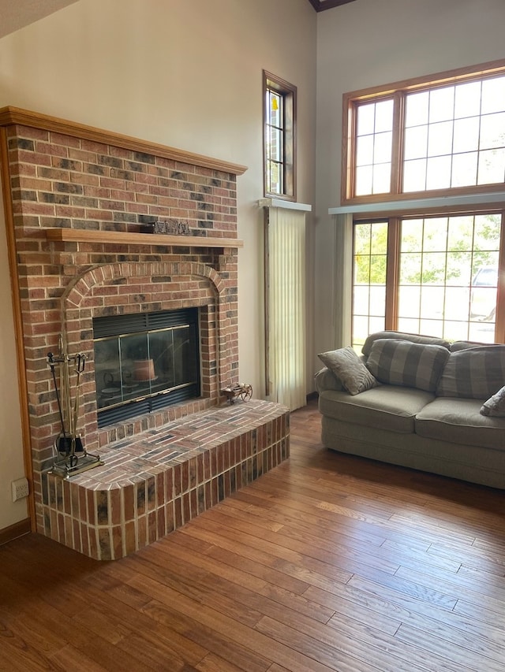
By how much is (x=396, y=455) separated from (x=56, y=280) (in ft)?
8.85

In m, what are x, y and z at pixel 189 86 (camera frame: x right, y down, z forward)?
(-0.46, -1.85, 3.75)

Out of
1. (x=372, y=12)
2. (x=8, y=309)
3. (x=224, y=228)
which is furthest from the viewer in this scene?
(x=372, y=12)

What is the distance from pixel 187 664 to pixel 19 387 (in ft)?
5.45

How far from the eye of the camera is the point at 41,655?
2045 millimetres

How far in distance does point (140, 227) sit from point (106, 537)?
6.20 ft

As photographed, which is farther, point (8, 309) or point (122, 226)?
point (122, 226)

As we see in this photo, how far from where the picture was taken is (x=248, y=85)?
4363 millimetres

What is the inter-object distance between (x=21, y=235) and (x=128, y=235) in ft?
1.97

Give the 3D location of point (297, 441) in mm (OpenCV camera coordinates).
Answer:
(395, 920, 4422)

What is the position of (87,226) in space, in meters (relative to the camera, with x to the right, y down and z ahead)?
(-0.97, -0.65, 3.01)

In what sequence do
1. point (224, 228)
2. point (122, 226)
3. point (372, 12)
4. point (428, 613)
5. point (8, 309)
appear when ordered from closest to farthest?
point (428, 613) → point (8, 309) → point (122, 226) → point (224, 228) → point (372, 12)

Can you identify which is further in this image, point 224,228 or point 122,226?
point 224,228

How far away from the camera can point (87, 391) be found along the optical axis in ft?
10.1

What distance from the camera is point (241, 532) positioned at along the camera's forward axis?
2.94 m

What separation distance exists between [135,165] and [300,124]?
8.09 ft

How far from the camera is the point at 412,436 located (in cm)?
376

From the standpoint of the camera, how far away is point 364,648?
2.05 meters

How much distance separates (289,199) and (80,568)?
375 cm

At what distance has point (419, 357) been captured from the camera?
4301 mm

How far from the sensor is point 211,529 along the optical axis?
117 inches

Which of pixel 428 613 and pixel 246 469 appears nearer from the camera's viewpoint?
pixel 428 613

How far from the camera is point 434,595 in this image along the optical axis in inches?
93.7
